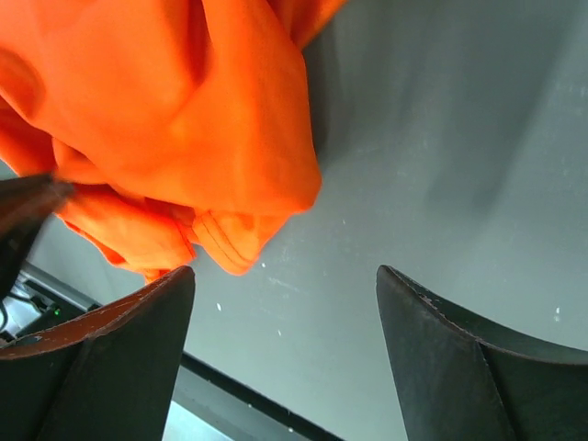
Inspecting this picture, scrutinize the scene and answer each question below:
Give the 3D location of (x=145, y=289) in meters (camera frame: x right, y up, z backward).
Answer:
(-0.045, -0.020, -0.109)

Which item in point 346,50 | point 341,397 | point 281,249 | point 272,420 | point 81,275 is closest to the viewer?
point 346,50

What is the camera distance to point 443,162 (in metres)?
0.155

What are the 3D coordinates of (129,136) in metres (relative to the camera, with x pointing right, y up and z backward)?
(-0.074, 0.039, -0.161)

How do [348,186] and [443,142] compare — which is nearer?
[443,142]

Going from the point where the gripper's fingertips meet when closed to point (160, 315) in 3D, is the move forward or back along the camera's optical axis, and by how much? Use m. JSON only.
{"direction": "back", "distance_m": 0.042}

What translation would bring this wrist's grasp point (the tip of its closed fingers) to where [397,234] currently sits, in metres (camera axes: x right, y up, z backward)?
(0.058, 0.014, -0.038)

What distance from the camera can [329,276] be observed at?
22.9 centimetres

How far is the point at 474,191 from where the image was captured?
15.6cm

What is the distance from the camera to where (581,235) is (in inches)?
5.69

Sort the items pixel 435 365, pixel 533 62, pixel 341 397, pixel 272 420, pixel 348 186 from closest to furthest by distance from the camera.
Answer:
1. pixel 435 365
2. pixel 533 62
3. pixel 348 186
4. pixel 341 397
5. pixel 272 420

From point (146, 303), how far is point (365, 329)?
173 mm

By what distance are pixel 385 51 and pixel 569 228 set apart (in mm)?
103

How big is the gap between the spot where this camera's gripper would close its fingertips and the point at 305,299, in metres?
0.111

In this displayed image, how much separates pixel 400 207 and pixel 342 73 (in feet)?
0.225

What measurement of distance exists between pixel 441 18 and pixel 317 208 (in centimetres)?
10.7

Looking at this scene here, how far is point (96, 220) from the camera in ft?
0.749

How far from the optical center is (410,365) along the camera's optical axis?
107 mm

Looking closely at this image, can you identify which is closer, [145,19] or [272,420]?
[145,19]

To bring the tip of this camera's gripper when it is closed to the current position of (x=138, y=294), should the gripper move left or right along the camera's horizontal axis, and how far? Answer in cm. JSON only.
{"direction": "left", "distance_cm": 4.3}

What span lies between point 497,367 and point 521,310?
0.449ft

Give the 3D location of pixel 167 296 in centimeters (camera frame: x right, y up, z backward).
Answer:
(-4.0, -2.3, -11.4)

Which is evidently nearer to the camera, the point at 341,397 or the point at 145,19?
the point at 145,19

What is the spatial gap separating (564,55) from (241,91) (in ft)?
0.358

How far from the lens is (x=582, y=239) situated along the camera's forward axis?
5.70 inches

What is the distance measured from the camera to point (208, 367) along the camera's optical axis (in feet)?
1.357

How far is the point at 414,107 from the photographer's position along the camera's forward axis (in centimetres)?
14.8
